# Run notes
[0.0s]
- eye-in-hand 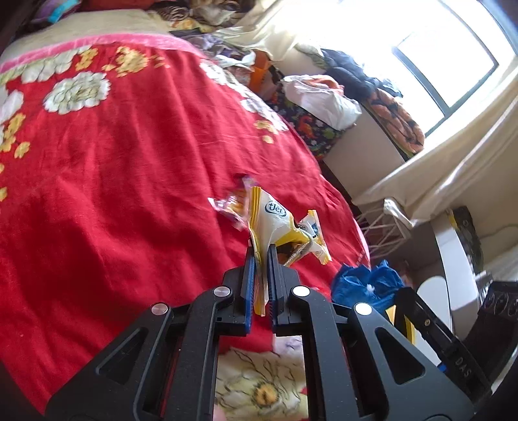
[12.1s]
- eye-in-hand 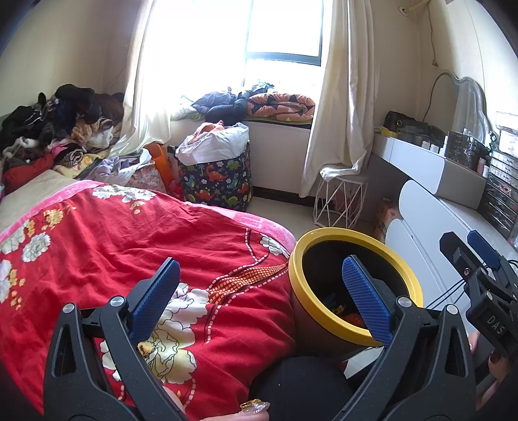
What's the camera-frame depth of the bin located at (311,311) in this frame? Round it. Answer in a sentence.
The photo places the bin located at (311,311) at a depth of 23 cm.
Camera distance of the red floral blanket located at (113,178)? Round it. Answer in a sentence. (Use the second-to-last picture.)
The red floral blanket located at (113,178) lies at roughly 13 cm from the camera.
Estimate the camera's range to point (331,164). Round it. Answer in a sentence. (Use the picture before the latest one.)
The distance between the lens and point (331,164) is 148 cm.
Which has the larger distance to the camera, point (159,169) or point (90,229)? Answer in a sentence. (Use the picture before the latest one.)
Looking at point (159,169) and point (90,229), the one further back is point (159,169).
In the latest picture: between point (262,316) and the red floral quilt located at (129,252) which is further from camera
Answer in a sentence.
From the camera's viewpoint, the farther of point (262,316) and the red floral quilt located at (129,252) is the red floral quilt located at (129,252).
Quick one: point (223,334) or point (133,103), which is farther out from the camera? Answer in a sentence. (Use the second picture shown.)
For point (133,103) versus point (223,334), the deeper object is point (133,103).
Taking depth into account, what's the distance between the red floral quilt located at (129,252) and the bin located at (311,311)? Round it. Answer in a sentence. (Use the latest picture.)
Between the red floral quilt located at (129,252) and the bin located at (311,311), the distance is 32 cm.
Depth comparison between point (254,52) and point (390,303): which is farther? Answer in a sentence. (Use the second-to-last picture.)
From the camera's viewpoint, the farther of point (254,52) and point (390,303) is point (254,52).
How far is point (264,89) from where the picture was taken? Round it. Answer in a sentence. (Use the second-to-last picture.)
Along the camera's viewing axis, point (264,89) is 141 cm out.
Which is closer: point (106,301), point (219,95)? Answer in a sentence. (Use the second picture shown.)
Of point (106,301) and point (219,95), the shallower in depth is point (106,301).
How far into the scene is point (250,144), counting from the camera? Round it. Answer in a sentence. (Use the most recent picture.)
Looking through the camera, point (250,144) is about 153 cm away.
